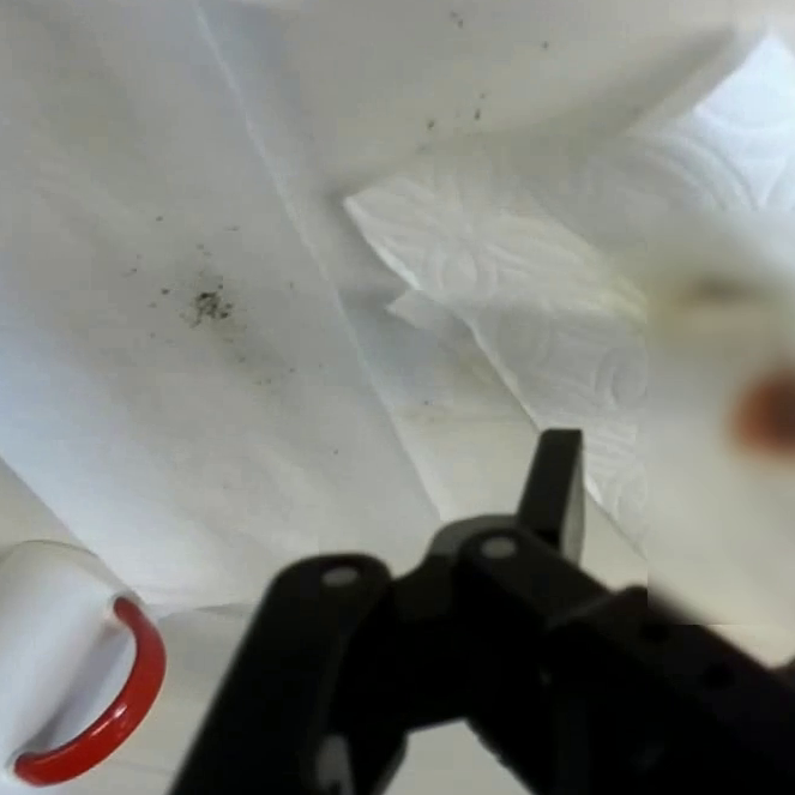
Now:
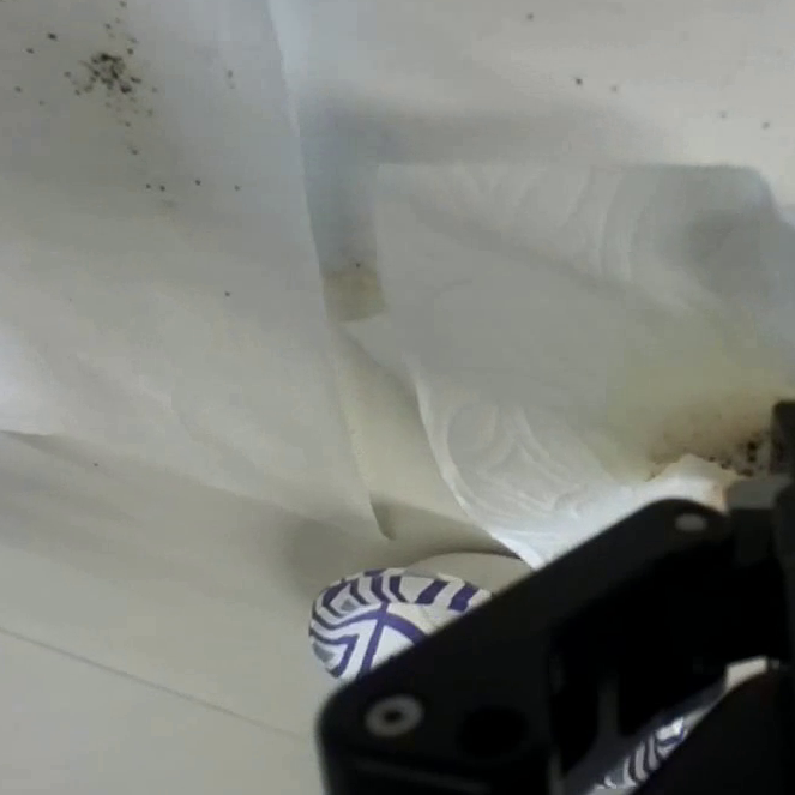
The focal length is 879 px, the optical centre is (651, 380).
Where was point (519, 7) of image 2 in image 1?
[477, 177]
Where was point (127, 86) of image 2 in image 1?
[225, 312]
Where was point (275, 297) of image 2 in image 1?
[370, 444]
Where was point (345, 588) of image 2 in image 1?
hidden
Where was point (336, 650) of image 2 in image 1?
hidden
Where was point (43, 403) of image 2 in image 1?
[224, 576]
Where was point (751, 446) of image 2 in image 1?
moved
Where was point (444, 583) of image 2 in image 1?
hidden
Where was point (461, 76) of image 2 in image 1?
[452, 238]
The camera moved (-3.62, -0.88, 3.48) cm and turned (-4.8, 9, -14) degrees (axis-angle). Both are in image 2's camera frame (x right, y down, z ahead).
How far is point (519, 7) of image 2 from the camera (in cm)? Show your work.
In image 1: (477, 177)
Lens distortion: small
Corrected for the turn = (477, 177) rotated by (4.8, -9, 14) degrees = (391, 32)
Disparity in x = 391 - 519 = -128 px
Pixels from centre = 391 - 651 = -260 px
Depth = (focal length * move right - pixels from centre * move ahead) / disparity = (879 * (-3.62) - (-260) * 3.48) / (-128) = (-3181.98 - (-904.8)) / (-128) = -2277.18 / (-128) = 17.8 cm
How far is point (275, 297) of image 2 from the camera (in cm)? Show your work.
In image 1: (370, 444)
Lens distortion: small
Corrected for the turn = (370, 444) rotated by (4.8, -9, 14) degrees = (211, 280)
Disparity in x = 211 - 275 = -64 px
Pixels from centre = 211 - 651 = -440 px
Depth = (focal length * move right - pixels from centre * move ahead) / disparity = (879 * (-3.62) - (-440) * 3.48) / (-64) = (-3181.98 - (-1531.2)) / (-64) = -1650.78 / (-64) = 25.8 cm
